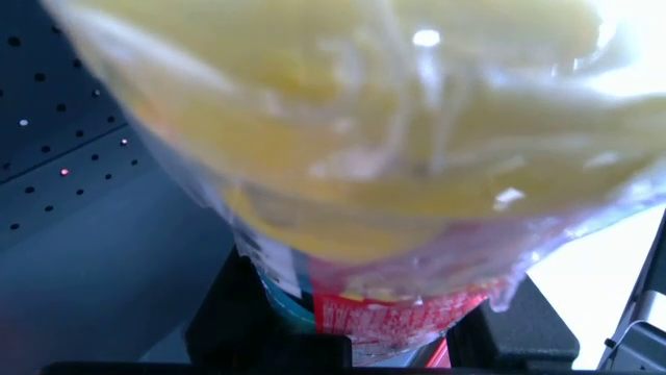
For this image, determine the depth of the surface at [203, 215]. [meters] About 0.318 meters
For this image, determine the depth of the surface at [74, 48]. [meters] About 0.237 meters
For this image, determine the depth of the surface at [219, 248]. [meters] About 0.301 meters
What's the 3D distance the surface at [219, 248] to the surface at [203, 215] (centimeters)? About 3.9 centimeters
